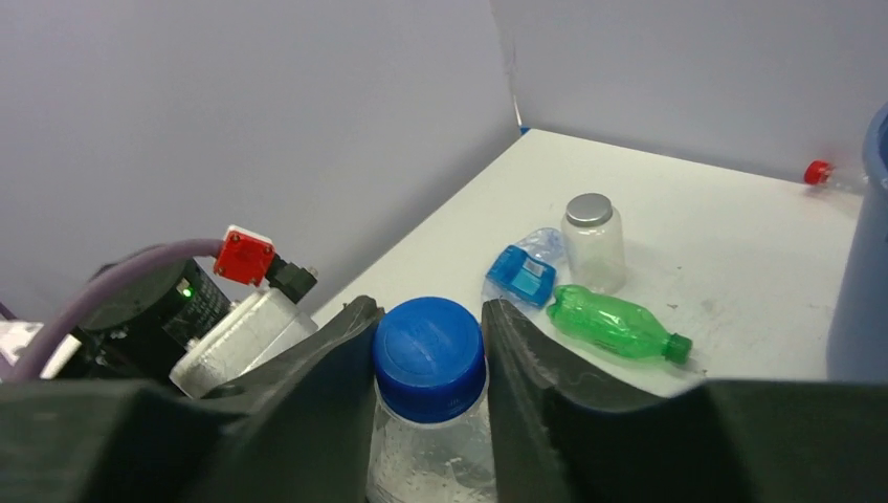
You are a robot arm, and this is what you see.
Input: Suppose the crushed blue-labelled bottle at (x=523, y=275) and the cap at (x=426, y=341) were aligned directly in front of the lens, one behind the other. Which would be hidden, the crushed blue-labelled bottle at (x=523, y=275) or the cap at (x=426, y=341)?
1: the cap
2: the crushed blue-labelled bottle
Output: 2: the crushed blue-labelled bottle
Input: When rendering a z-buffer whose values increase with distance from the camera, which has the larger value, the cap at (x=426, y=341) or the crushed blue-labelled bottle at (x=523, y=275)?
1: the crushed blue-labelled bottle
2: the cap
Output: 1: the crushed blue-labelled bottle
Input: To push the green bottle at (x=596, y=319) away from the cap at (x=426, y=341), which side of the green bottle at (x=596, y=319) does my hand go on, right or left, from the camera's view?
1: right
2: left
Output: 2: left
Input: Viewed from the camera, which direction does the cap at (x=426, y=341) move if it trades places with the green bottle at (x=596, y=319): right or left?
1: right
2: left
Output: 1: right
Input: For a product photo, which of the green bottle at (x=596, y=319) or the cap at (x=426, y=341) would fit in the smaller light tent?
1: the green bottle
2: the cap
Output: 2: the cap
